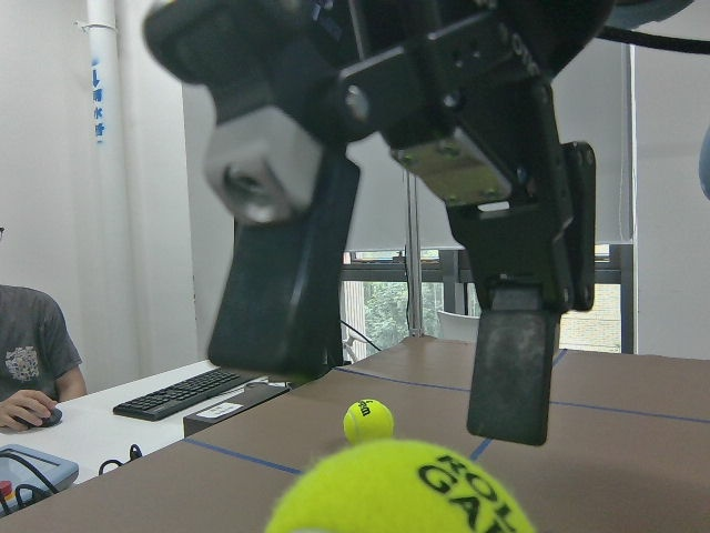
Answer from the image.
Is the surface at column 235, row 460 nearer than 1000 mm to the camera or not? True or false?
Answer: True.
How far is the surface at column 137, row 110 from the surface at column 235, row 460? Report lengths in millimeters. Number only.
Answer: 2158
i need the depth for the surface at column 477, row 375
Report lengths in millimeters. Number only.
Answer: 206
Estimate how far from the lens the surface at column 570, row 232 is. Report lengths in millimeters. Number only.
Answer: 185
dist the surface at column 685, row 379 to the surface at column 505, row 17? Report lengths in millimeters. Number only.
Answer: 1038
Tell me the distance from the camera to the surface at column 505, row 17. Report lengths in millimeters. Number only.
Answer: 134
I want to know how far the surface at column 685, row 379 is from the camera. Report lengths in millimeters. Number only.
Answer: 954
